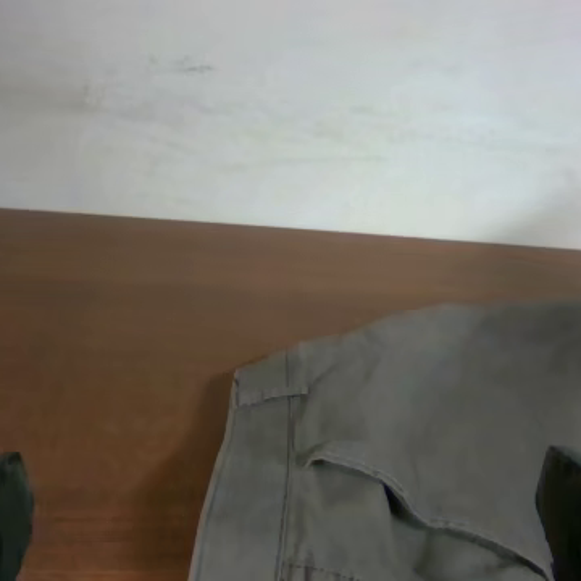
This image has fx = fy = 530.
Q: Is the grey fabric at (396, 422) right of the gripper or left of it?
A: Right.
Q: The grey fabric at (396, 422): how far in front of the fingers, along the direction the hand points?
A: 0.216m.
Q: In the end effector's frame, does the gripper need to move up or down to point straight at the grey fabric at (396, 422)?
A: Down.
